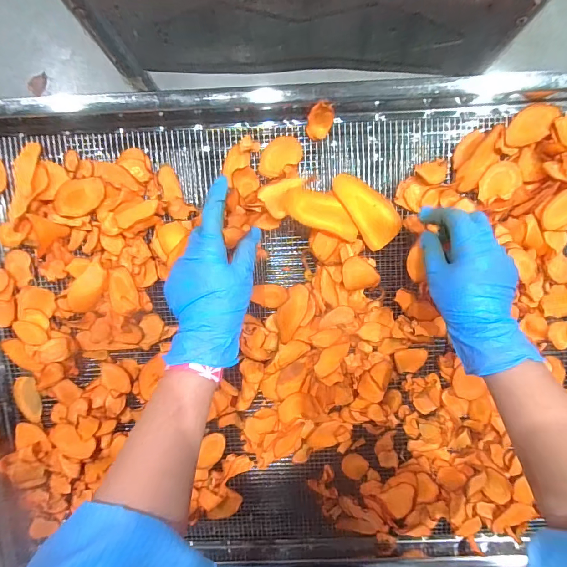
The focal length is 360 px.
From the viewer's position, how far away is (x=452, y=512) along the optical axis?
43.2 cm

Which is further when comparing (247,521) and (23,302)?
(247,521)

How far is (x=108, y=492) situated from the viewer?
247mm

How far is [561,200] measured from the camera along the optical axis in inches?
15.64

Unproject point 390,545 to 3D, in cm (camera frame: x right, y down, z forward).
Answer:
(14.5, 35.7, 45.0)

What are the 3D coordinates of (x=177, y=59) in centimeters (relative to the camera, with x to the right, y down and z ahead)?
(-12.4, -25.8, 44.4)

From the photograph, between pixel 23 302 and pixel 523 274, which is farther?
pixel 23 302

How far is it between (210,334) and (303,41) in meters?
0.344

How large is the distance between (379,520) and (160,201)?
479 millimetres

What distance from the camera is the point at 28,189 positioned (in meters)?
0.407

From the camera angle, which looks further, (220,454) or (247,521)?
(247,521)

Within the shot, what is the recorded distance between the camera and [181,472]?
0.884ft

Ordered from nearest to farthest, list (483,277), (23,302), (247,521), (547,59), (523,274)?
(483,277) → (523,274) → (23,302) → (247,521) → (547,59)

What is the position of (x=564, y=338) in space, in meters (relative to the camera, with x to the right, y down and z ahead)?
(0.341, 0.069, 0.422)

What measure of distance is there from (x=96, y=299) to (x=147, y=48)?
29.2 cm

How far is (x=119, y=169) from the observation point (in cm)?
41.1

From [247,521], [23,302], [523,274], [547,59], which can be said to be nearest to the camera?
[523,274]

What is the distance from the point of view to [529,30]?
37.31 inches

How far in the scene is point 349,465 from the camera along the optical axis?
448 mm

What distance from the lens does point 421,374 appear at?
437 millimetres

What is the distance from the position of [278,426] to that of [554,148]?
0.436 meters

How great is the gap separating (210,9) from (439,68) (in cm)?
27.6

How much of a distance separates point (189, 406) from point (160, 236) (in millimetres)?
211
